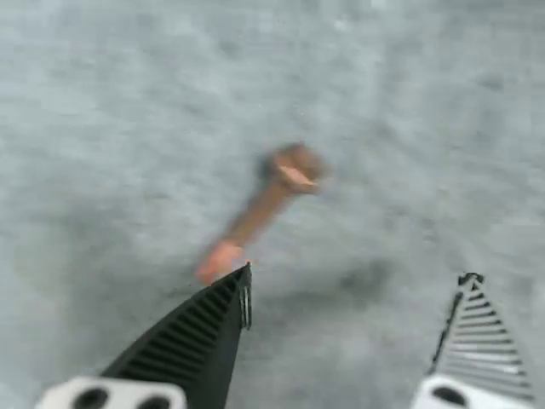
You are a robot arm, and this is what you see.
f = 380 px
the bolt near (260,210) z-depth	156 millimetres
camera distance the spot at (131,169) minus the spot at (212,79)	23 millimetres
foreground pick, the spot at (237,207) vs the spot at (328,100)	The spot at (328,100)
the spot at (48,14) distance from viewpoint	148 millimetres
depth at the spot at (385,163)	140 millimetres
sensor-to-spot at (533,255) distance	139 millimetres
